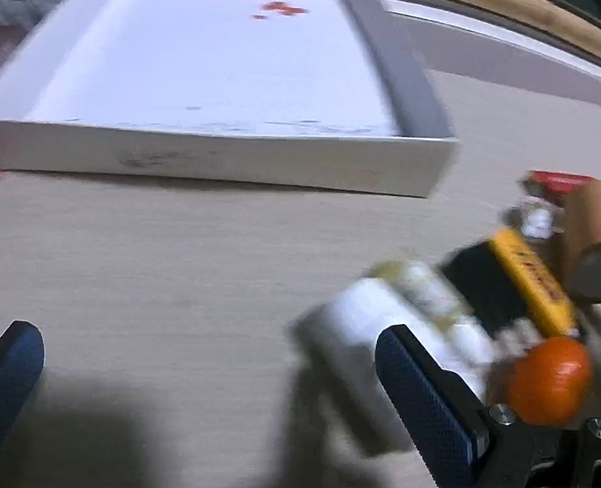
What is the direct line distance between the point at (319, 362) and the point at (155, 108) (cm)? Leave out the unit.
17.4
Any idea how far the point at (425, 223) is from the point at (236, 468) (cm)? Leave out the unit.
14.8
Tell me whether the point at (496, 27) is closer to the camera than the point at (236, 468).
No
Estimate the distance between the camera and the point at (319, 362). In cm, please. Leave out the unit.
15.7
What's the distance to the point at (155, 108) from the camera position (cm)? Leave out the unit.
22.5
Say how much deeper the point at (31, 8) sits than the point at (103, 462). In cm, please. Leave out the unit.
19.7
